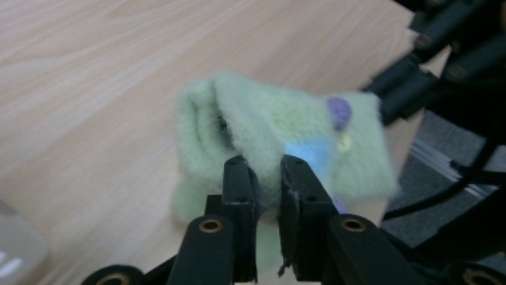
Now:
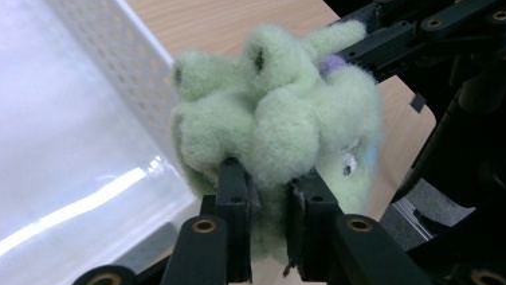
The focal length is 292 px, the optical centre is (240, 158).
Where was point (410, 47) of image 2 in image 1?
moved
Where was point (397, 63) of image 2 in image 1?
moved
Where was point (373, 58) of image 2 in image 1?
moved
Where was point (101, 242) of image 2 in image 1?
out of view
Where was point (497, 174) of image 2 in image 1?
out of view
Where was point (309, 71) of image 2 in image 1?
out of view
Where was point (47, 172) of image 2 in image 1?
out of view
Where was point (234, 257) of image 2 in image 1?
on the gripper
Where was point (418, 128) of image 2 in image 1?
hidden
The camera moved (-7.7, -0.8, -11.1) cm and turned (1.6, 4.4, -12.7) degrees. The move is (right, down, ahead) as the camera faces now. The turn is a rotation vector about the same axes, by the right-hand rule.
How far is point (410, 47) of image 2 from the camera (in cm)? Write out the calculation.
Same point in image 1: it moved, so can't triangulate
Depth by eye ≈ 13.2 cm
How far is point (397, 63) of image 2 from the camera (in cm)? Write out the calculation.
Same point in image 1: it moved, so can't triangulate
Depth by eye ≈ 13.4 cm
